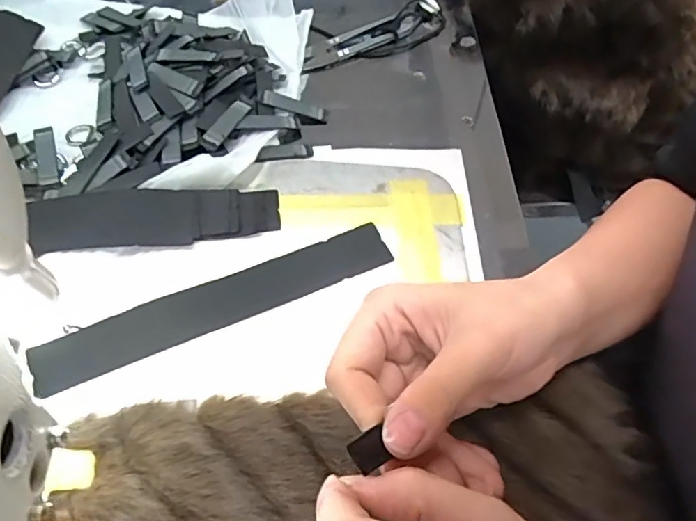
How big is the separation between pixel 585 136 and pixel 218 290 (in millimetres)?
415

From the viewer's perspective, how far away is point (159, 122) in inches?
13.98

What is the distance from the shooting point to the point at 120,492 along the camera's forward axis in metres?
0.248

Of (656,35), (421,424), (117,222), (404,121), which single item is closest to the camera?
(421,424)

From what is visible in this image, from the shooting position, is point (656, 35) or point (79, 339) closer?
point (79, 339)

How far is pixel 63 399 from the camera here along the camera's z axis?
284mm

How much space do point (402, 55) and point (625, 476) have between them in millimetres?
316

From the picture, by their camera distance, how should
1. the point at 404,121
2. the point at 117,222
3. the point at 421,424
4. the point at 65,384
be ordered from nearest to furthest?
1. the point at 421,424
2. the point at 65,384
3. the point at 117,222
4. the point at 404,121

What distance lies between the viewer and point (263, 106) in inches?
14.84

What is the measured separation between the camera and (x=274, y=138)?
368mm

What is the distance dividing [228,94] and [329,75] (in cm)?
8.6

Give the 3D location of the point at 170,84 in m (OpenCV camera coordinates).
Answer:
(-0.122, -0.121, 0.372)

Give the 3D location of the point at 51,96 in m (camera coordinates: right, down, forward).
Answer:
(-0.212, -0.117, 0.384)

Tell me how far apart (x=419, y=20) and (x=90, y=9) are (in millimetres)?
266

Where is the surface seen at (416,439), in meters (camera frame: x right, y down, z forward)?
(0.023, 0.061, 0.194)

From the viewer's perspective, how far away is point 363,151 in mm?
371

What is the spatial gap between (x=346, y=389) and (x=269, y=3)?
0.314 meters

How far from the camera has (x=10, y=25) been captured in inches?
15.76

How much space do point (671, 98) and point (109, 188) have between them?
1.969 ft

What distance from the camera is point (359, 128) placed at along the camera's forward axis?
1.272ft

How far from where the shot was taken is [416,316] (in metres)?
0.230

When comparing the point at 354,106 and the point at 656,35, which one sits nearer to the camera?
the point at 354,106

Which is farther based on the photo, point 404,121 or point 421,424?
point 404,121
